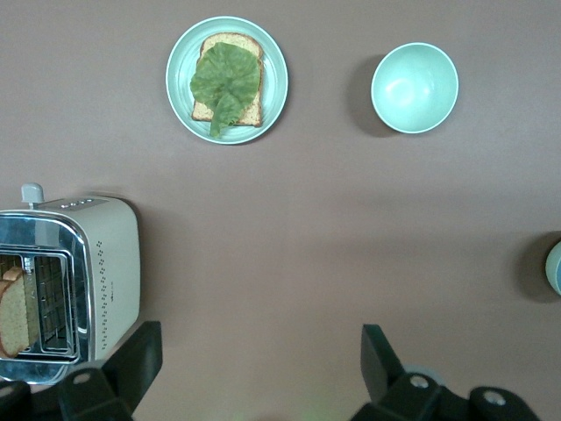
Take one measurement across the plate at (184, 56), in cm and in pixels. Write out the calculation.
True size ≈ 20.0 cm
Opposite edges: (166, 80), (287, 80)
Size in pixels = 287 - 166 = 121 px
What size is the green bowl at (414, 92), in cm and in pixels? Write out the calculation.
True size ≈ 13.5 cm
Opposite edges: (414, 43), (414, 132)
Size in pixels = 132 - 43 = 89 px
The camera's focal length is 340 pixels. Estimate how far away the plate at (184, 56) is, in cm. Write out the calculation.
Depth = focal length · true size / size in pixels = 340 · 20.0 / 121 = 56.2 cm
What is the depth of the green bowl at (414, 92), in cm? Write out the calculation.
Depth = focal length · true size / size in pixels = 340 · 13.5 / 89 = 51.6 cm
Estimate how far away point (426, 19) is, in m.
0.557
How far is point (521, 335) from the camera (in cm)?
65.0
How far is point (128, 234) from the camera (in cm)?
56.6
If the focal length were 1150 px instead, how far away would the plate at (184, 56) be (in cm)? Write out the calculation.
Depth = focal length · true size / size in pixels = 1150 · 20.0 / 121 = 190.1 cm
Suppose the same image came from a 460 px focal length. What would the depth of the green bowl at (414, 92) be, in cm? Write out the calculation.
Depth = focal length · true size / size in pixels = 460 · 13.5 / 89 = 69.8 cm
